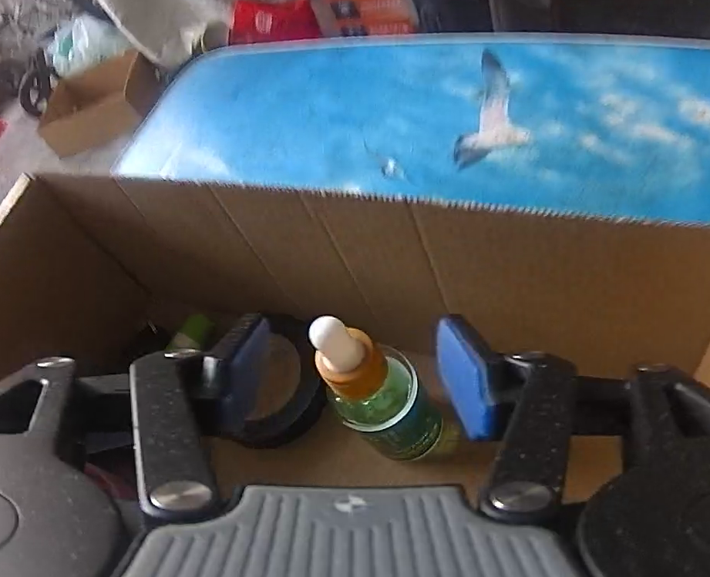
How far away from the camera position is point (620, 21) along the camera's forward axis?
1.001 m

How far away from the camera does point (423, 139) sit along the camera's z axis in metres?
0.362

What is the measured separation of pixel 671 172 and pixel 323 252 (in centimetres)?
20.4

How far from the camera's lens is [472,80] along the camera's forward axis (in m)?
0.376

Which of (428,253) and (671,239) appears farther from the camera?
(428,253)

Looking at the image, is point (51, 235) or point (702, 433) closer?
point (702, 433)

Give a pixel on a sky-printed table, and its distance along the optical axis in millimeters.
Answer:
(614, 123), 318 millimeters

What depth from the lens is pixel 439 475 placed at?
0.827 feet

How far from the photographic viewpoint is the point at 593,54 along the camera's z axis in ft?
1.158

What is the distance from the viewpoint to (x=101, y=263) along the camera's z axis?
320mm

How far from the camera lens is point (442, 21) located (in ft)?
3.164

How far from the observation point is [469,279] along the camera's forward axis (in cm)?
20.9

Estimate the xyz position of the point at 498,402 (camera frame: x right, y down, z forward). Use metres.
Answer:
(0.024, 0.019, 0.094)

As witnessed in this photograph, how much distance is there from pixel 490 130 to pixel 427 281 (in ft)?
0.553

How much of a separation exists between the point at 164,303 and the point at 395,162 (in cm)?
17.0

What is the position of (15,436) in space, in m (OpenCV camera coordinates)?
(-0.044, 0.021, 0.066)

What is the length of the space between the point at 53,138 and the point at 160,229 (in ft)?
4.355

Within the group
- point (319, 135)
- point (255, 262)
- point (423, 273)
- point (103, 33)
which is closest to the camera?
point (423, 273)

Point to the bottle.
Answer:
(382, 400)
